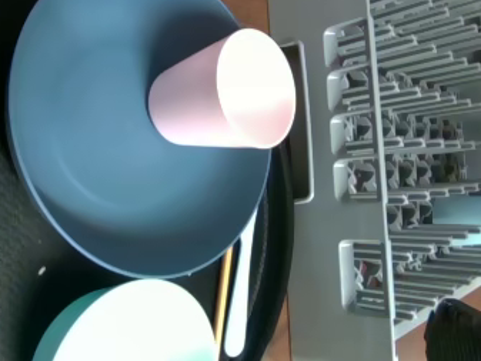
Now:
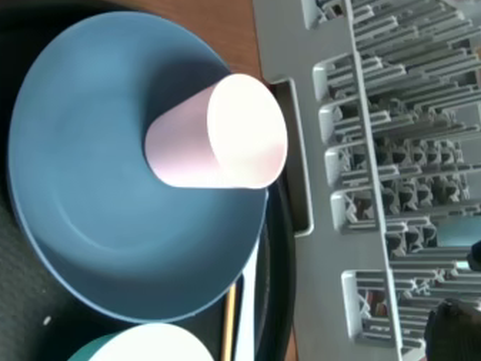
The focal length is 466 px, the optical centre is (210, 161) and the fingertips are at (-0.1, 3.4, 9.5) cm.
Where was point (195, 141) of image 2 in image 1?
[202, 96]
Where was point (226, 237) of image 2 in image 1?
[228, 198]
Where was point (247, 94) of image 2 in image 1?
[258, 51]
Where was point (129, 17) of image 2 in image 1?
out of view
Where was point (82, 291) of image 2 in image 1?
[80, 243]
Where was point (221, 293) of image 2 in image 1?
[219, 254]
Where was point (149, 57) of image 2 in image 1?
[157, 7]
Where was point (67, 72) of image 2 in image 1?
[71, 15]
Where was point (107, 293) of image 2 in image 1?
[105, 247]
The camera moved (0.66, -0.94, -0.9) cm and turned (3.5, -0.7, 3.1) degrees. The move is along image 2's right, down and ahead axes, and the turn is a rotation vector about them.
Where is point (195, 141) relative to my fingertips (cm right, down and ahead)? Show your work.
Match in image 1: (202, 96)
Lens distortion: small
Corrected for the turn = (202, 96) rotated by (-3.5, 0.7, -3.1) degrees = (205, 125)
Shift in y = 125 - 141 = -16 px
Pixels from centre = 125 - 161 = -36 px
Depth = (focal length · move down - pixels from centre · move ahead) / shift = (466 · (-0.94) - (-36) · (-0.9)) / (-16) = (-438.04 - 32.4) / (-16) = -470.44 / (-16) = 29.4 cm
Right of the camera = (x - centre x) · depth / focal length = (195 - 210) · 29.4 / 466 = -0.9 cm
Down from the camera = (y - centre y) · depth / focal length = (141 - 161) · 29.4 / 466 = -1.3 cm
From the fingertips = (right, down, depth) - fingertips = (-0.9, -1.3, 29.4) - (-0.1, 3.4, 9.5) = (-0.8, -4.7, 19.9) cm
Is that point where the fingertips would close? no
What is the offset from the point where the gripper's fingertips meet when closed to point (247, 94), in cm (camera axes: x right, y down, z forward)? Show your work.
Match in image 1: (258, 51)
Lens distortion: small
Corrected for the turn = (258, 51) rotated by (-3.5, 0.7, -3.1) degrees = (258, 78)
Shift in y = 78 - 94 = -16 px
Pixels from centre = 78 - 161 = -83 px
Depth = (focal length · move down - pixels from centre · move ahead) / shift = (466 · (-0.94) - (-83) · (-0.9)) / (-16) = (-438.04 - 74.7) / (-16) = -512.74 / (-16) = 32.0 cm
Right of the camera = (x - centre x) · depth / focal length = (247 - 210) · 32.0 / 466 = 2.5 cm
Down from the camera = (y - centre y) · depth / focal length = (94 - 161) · 32.0 / 466 = -4.6 cm
From the fingertips = (right, down, depth) - fingertips = (2.5, -4.6, 32.0) - (-0.1, 3.4, 9.5) = (2.6, -8.0, 22.5) cm
Is that point where the fingertips would close? no
